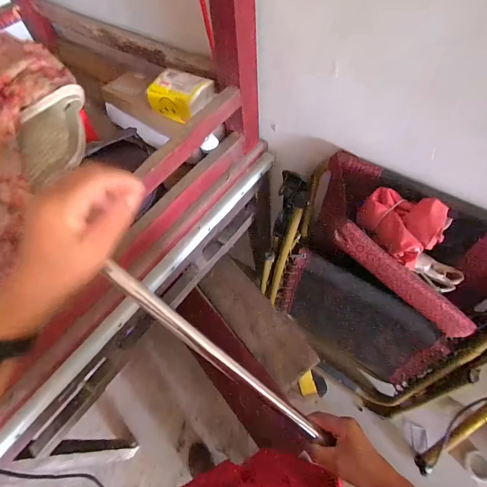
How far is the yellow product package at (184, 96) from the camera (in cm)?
70.0
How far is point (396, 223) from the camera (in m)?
0.581
